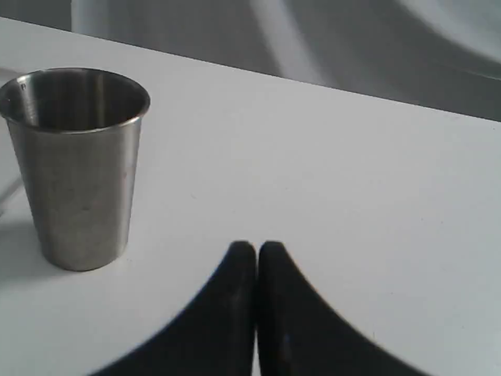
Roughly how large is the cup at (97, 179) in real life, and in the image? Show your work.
Physical size ≈ 13.8 cm
Opposite edges: (61, 68), (121, 254)
Apparent size = √((121 − 61)² + (254 − 68)²) = 195 px
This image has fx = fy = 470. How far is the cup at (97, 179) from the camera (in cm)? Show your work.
Depth = focal length × physical size / apparent size = 470 × 13.8 / 195 = 33.3 cm
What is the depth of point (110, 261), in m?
0.345
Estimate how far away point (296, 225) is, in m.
0.418
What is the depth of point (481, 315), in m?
0.366
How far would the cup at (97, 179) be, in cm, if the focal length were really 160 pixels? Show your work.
Depth = focal length × physical size / apparent size = 160 × 13.8 / 195 = 11.3 cm
